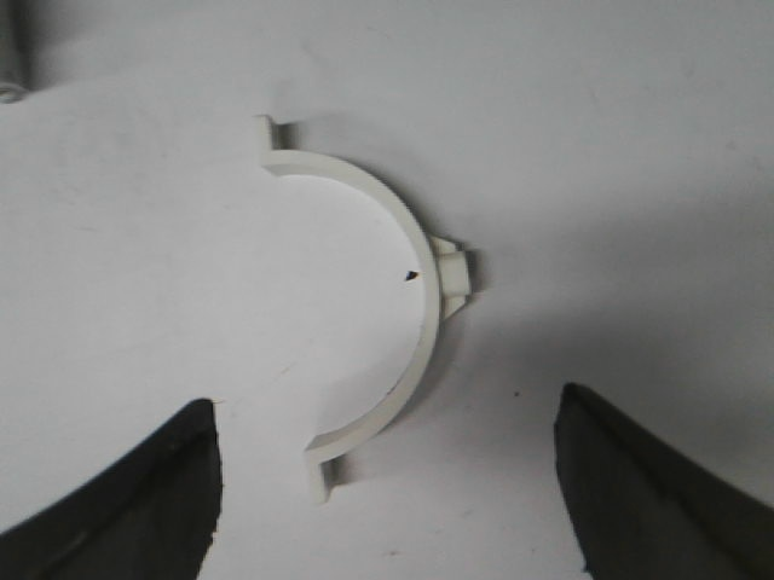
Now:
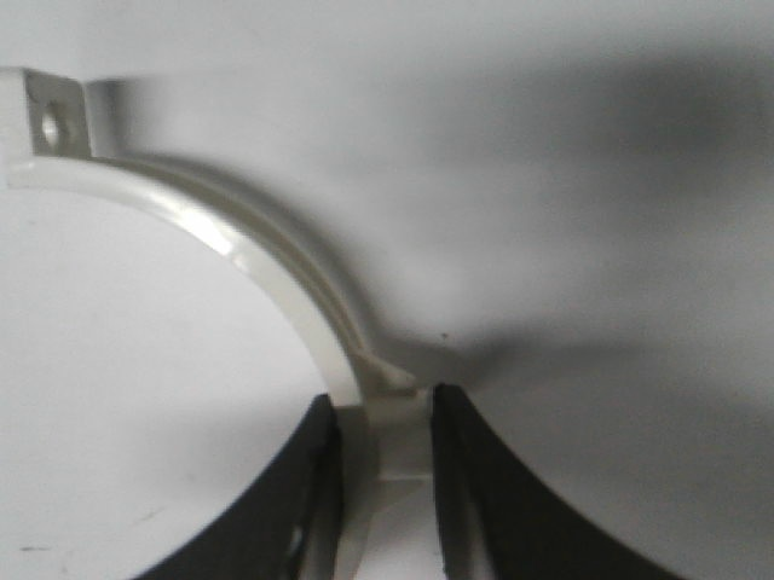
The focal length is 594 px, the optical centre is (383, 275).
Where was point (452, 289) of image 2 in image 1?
[451, 210]
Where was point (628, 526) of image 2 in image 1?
[575, 336]
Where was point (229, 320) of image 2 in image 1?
[331, 244]
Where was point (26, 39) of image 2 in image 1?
[219, 112]
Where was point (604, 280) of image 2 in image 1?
[532, 194]
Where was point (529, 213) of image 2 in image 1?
[485, 163]
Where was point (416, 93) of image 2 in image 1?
[417, 111]
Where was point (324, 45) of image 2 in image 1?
[368, 94]
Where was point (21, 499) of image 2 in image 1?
[219, 368]
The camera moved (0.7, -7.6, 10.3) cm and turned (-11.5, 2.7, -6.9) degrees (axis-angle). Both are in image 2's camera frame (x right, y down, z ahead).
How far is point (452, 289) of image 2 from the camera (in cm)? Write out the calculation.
Match in image 1: (451, 210)
Lens distortion: small
With the camera's turn undone = (451, 210) rotated by (11.5, -2.7, 6.9) degrees = (440, 93)
Disparity in y = 93 - 289 = -196 px
Pixels from centre = 93 - 275 = -182 px
Depth = (focal length · move down - pixels from centre · move ahead) / disparity = (594 · (-7.6) - (-182) · 10.3) / (-196) = (-4514.4 - (-1874.6)) / (-196) = -2639.8 / (-196) = 13.5 cm
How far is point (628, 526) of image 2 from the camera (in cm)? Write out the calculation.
Match in image 1: (575, 336)
Lens distortion: small
With the camera's turn undone = (575, 336) rotated by (11.5, -2.7, 6.9) degrees = (542, 237)
Disparity in y = 237 - 526 = -289 px
Pixels from centre = 237 - 275 = -38 px
Depth = (focal length · move down - pixels from centre · move ahead) / disparity = (594 · (-7.6) - (-38) · 10.3) / (-289) = (-4514.4 - (-391.4)) / (-289) = -4123 / (-289) = 14.3 cm
